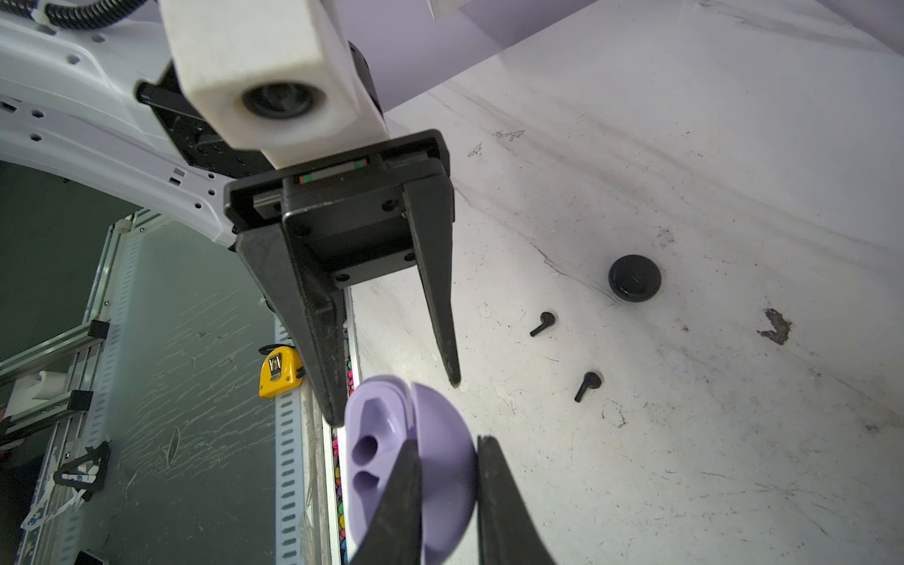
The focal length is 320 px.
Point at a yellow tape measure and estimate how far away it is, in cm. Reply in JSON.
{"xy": [278, 368], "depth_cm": 41.5}
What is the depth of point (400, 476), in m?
0.076
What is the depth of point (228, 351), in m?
0.486
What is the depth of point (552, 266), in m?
0.384
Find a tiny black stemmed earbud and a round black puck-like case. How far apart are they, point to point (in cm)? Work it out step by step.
Tiny black stemmed earbud: pixel (546, 321), depth ≈ 35.4 cm
Round black puck-like case: pixel (634, 277), depth ≈ 33.3 cm
Difference in the image plane ≈ 9.9 cm
Depth difference = 35.4 - 33.3 = 2.1 cm
Straight-line distance = √(difference in the image plane² + depth difference²) = √(9.9² + 2.1²) = 10.1 cm
